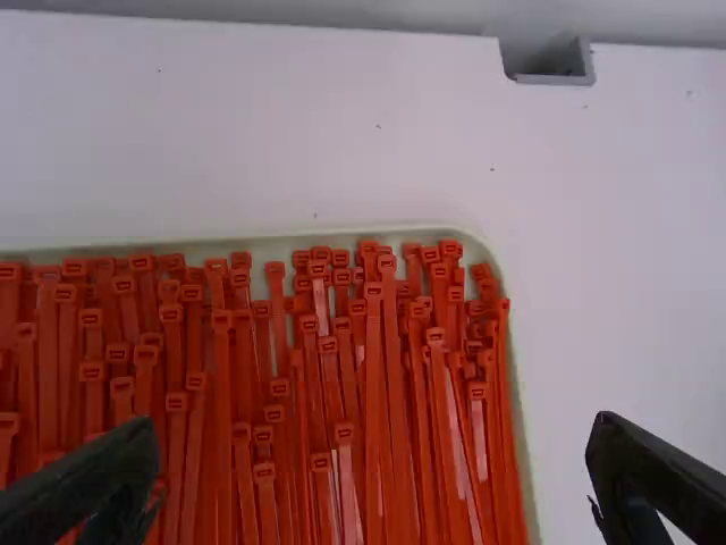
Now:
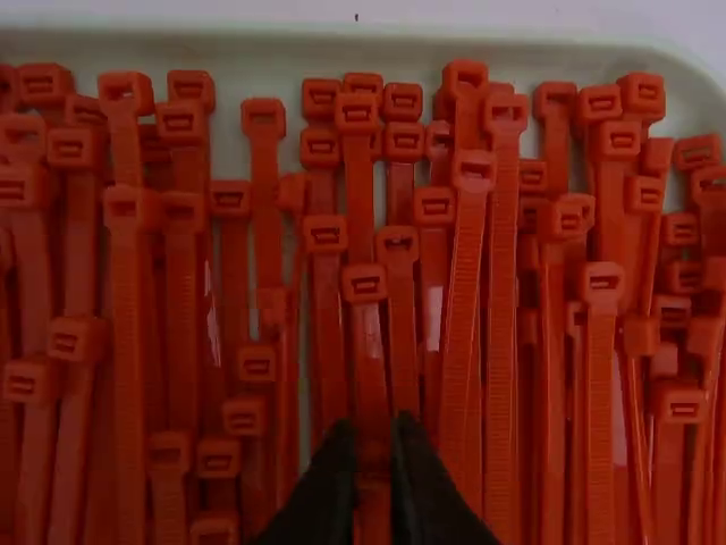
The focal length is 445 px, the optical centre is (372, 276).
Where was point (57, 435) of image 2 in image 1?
[187, 428]
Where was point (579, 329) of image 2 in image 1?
[428, 359]
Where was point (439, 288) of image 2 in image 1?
[362, 345]
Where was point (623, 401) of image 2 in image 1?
[451, 391]
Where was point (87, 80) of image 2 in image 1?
[193, 259]
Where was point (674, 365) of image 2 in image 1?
[473, 372]
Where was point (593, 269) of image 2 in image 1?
[429, 331]
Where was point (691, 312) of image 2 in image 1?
[482, 347]
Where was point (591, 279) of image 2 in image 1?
[430, 336]
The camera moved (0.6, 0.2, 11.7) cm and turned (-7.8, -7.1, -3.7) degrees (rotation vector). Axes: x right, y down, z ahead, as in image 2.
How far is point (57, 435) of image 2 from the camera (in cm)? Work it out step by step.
Match in image 1: (187, 428)
Lens distortion: small
Without the rotation = (187, 428) rotated by (7.8, 7.1, 3.7) degrees = (247, 349)
Shift in x = 247 - 57 = 190 px
Pixels from centre = 247 - 372 = -125 px
Depth = (focal length * move right - pixels from centre * move ahead) / shift = (445 * 0.6 - (-125) * 11.7) / 190 = (267 - (-1462.5)) / 190 = 1729.5 / 190 = 9.1 cm
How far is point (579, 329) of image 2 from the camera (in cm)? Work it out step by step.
Match in image 1: (428, 359)
Lens distortion: small
Without the rotation = (428, 359) rotated by (7.8, 7.1, 3.7) degrees = (480, 304)
Shift in x = 480 - 579 = -99 px
Pixels from centre = 480 - 372 = 108 px
Depth = (focal length * move right - pixels from centre * move ahead) / shift = (445 * 0.6 - 108 * 11.7) / (-99) = (267 - 1263.6) / (-99) = -996.6 / (-99) = 10.1 cm
